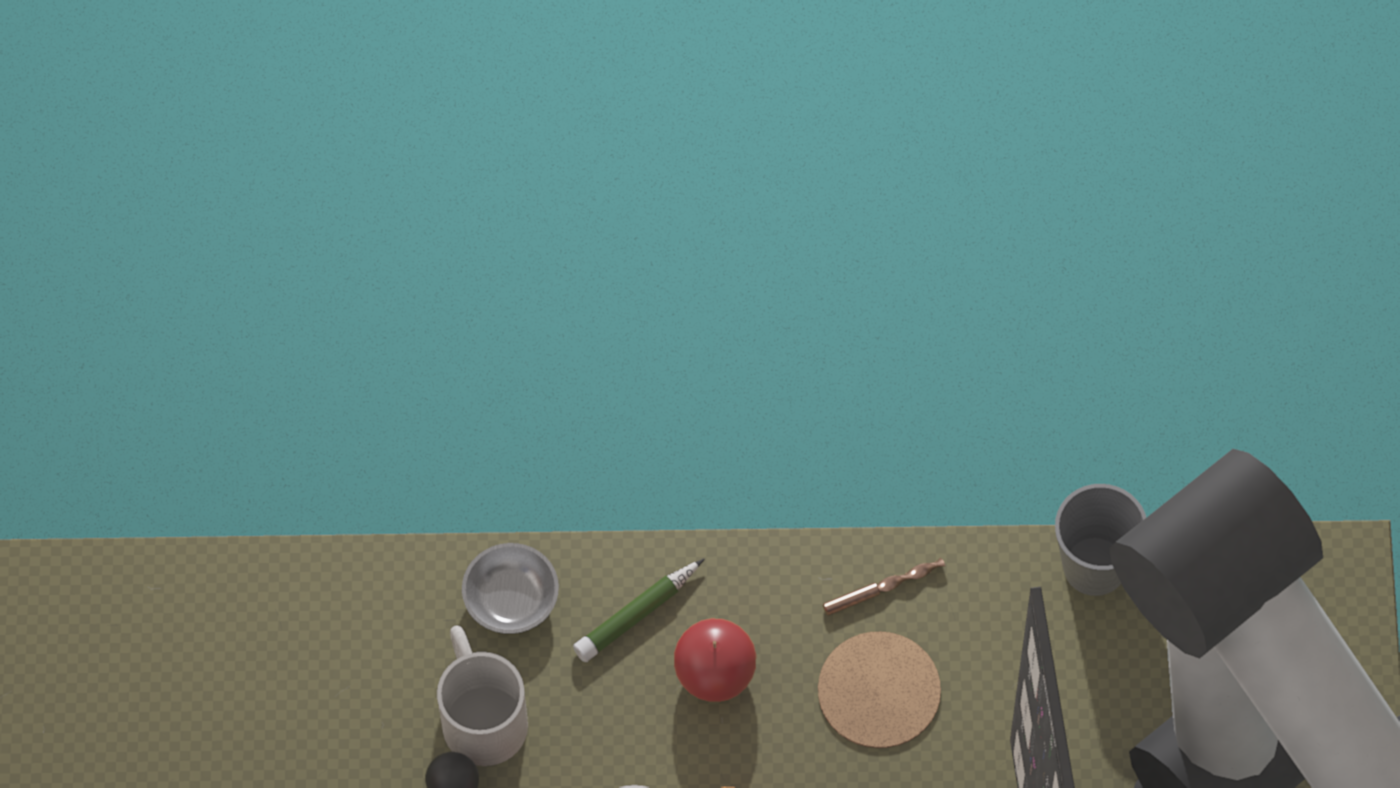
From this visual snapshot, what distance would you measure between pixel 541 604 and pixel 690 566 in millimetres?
124

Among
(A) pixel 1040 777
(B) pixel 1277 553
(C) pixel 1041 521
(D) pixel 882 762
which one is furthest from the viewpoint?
(C) pixel 1041 521

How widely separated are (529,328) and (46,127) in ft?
1.733

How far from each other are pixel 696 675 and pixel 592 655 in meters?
0.098

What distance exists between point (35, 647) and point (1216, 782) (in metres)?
0.971

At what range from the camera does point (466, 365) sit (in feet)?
16.241

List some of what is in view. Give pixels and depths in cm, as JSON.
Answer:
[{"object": "coaster", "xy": [879, 690], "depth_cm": 408.8}, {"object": "mug", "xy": [482, 705], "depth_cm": 408.6}]

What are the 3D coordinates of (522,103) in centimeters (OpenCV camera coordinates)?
(-17.6, -28.7, 506.2)

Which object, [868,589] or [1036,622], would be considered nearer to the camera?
[1036,622]

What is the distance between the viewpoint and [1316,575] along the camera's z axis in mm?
4127

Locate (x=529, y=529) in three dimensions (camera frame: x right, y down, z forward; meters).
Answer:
(-0.163, 0.129, 4.882)

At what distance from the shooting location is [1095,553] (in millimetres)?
4133

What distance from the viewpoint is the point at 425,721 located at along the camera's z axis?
408.6 cm

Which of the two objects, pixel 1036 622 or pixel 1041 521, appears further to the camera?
pixel 1041 521

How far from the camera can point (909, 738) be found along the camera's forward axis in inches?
160.29

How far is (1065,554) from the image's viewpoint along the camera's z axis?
4.051m

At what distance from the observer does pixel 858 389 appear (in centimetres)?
493.6

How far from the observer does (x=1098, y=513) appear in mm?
4103
